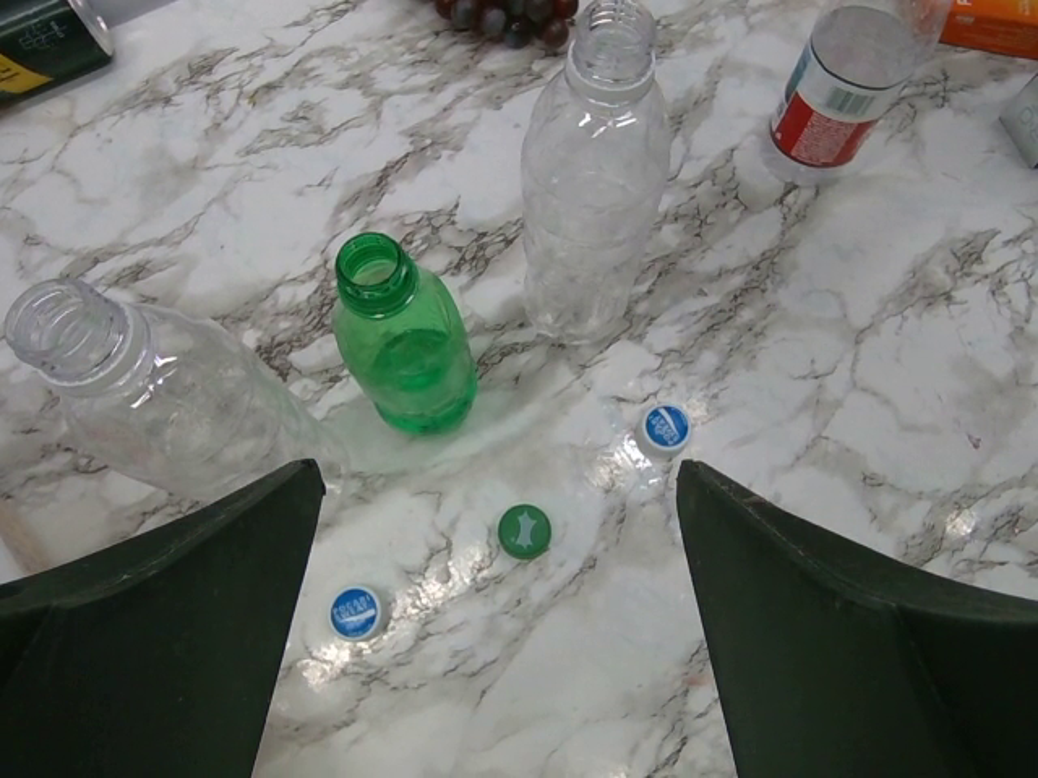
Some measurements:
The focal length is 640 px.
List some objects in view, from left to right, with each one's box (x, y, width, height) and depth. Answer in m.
- clear plastic bottle: [5, 279, 339, 222]; 0.209 m
- blue bottle cap: [329, 585, 57, 57]; 0.333 m
- green plastic bottle: [332, 233, 145, 201]; 0.261 m
- green bottle cap: [498, 504, 53, 57]; 0.348 m
- clear plastic bottle: [522, 0, 149, 344]; 0.240 m
- blue bottle cap: [636, 404, 55, 53]; 0.364 m
- bottle with red label: [770, 0, 180, 170]; 0.350 m

